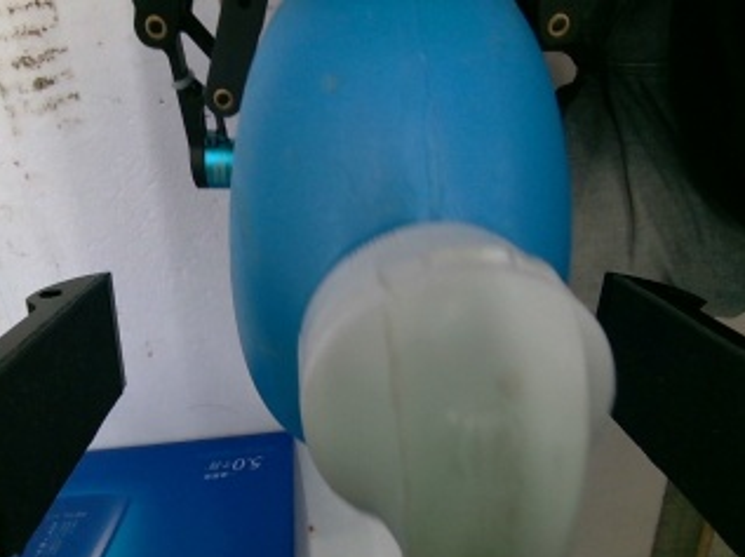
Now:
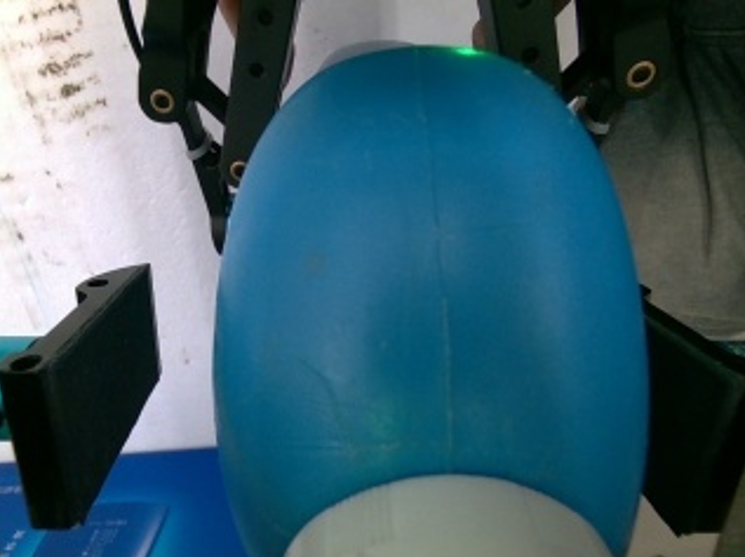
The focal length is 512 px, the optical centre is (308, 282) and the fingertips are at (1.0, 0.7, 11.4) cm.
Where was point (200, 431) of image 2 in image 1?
[162, 426]
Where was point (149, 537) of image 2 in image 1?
[110, 526]
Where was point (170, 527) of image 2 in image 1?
[131, 517]
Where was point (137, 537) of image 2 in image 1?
[97, 527]
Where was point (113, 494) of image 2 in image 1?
[72, 489]
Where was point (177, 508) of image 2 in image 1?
[138, 499]
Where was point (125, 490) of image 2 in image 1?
[84, 484]
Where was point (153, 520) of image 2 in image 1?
[114, 511]
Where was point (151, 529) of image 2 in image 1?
[112, 520]
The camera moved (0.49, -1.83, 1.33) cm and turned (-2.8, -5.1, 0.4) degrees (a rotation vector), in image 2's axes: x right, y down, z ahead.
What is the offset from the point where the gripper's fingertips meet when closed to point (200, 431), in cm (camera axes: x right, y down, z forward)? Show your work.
Same point in image 1: (162, 426)
Lens distortion: small
Corrected for the turn = (162, 426) rotated by (2.8, 5.1, -0.4) degrees = (213, 397)
Parallax in y = 397 − 431 = -34 px
Pixels from centre = 397 − 282 = 115 px
Depth = (focal length × move down − pixels from centre × move ahead) / parallax = (512 × (-1.83) − 115 × 1.33) / (-34) = (-936.96 − 152.95) / (-34) = -1089.91 / (-34) = 32.1 cm
Right of the camera = (x − centre x) × depth / focal length = (200 − 308) × 32.1 / 512 = -6.8 cm
Down from the camera = (y − centre y) × depth / focal length = (431 − 282) × 32.1 / 512 = 9.3 cm
From the fingertips = (right, down, depth) − fingertips = (-6.8, 9.3, 32.1) − (1.0, 0.7, 11.4) = (-7.8, 8.6, 20.7) cm
Is that point where the fingertips would close? no
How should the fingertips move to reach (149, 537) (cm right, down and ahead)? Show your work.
Same point in image 1: (110, 526)
Lens distortion: small
Corrected for the turn = (110, 526) rotated by (2.8, 5.1, -0.4) degrees = (166, 491)
Parallax in y = 491 − 537 = -46 px
Pixels from centre = 491 − 282 = 209 px
Depth = (focal length × move down − pixels from centre × move ahead) / parallax = (512 × (-1.83) − 209 × 1.33) / (-46) = (-936.96 − 277.97) / (-46) = -1214.93 / (-46) = 26.4 cm
Right of the camera = (x − centre x) × depth / focal length = (149 − 308) × 26.4 / 512 = -8.2 cm
Down from the camera = (y − centre y) × depth / focal length = (537 − 282) × 26.4 / 512 = 13.1 cm
From the fingertips = (right, down, depth) − fingertips = (-8.2, 13.1, 26.4) − (1.0, 0.7, 11.4) = (-9.2, 12.4, 15.0) cm
Is that point where the fingertips would close? no
